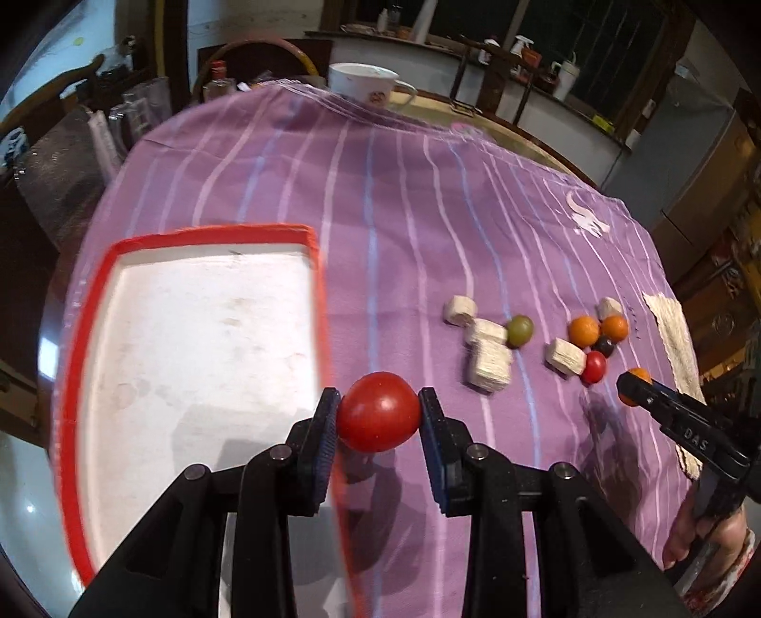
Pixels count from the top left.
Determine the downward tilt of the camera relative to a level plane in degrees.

~57°

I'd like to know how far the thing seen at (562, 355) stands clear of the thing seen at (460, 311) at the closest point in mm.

~80 millimetres

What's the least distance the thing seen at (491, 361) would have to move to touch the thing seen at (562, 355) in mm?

~60 millimetres

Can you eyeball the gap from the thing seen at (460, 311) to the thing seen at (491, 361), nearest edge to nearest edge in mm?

~26 millimetres

